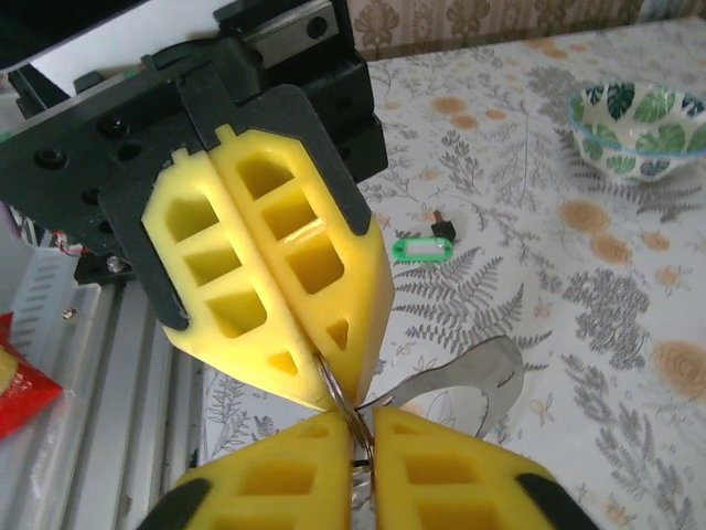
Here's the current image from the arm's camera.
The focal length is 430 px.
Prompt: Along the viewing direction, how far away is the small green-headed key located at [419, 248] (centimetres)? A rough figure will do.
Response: about 35 centimetres

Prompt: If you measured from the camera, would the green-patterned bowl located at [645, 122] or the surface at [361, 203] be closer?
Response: the surface at [361, 203]

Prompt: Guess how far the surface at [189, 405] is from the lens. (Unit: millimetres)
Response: about 284 millimetres

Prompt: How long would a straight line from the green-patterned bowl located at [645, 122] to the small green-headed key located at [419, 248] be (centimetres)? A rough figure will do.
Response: about 27 centimetres

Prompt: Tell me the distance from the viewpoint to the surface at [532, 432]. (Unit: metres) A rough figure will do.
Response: about 0.25 metres

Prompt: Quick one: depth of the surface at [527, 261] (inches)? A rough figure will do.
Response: about 13 inches

